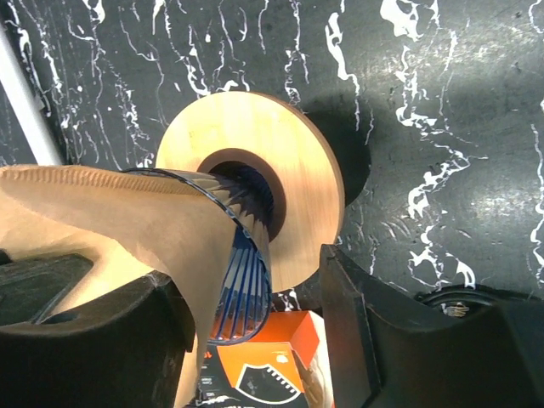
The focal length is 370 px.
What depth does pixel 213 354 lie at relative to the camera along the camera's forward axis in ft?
1.284

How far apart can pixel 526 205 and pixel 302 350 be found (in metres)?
0.233

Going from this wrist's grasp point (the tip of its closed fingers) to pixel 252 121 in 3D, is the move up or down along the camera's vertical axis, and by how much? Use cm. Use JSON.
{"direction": "up", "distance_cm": 6.2}

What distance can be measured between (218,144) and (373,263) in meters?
0.204

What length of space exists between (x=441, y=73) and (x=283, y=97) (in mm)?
132

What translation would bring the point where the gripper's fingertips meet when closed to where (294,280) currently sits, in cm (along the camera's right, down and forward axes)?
(1.8, 2.5, 6.2)

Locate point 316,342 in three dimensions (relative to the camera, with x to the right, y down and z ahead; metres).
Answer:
(0.046, 0.144, 0.379)

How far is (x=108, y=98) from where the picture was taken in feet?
1.389

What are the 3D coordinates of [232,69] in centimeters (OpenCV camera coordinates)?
(-3.7, -12.7, 34.8)

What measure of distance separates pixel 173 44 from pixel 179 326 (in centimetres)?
33.0

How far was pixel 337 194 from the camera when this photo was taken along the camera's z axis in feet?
0.612

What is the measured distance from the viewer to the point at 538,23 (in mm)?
243

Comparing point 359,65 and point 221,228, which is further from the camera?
point 359,65

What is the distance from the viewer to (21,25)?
1.469ft

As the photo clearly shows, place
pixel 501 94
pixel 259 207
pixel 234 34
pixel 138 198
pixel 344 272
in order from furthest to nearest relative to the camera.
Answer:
pixel 234 34, pixel 501 94, pixel 259 207, pixel 138 198, pixel 344 272

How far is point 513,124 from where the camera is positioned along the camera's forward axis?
10.44 inches

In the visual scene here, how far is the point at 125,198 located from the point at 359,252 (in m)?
0.255

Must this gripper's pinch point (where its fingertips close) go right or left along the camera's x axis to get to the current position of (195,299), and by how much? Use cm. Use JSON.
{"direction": "left", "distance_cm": 2.0}

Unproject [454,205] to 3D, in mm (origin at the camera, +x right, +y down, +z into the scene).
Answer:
(150, 1, 299)

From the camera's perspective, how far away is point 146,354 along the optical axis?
8.2 centimetres

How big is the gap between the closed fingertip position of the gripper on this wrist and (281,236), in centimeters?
5.9

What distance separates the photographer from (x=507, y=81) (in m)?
0.259

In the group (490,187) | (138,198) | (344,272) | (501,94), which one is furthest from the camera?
(490,187)

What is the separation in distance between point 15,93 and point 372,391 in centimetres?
53.4

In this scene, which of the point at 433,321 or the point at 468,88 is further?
the point at 468,88

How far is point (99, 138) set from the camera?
17.63 inches

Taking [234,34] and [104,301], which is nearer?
[104,301]
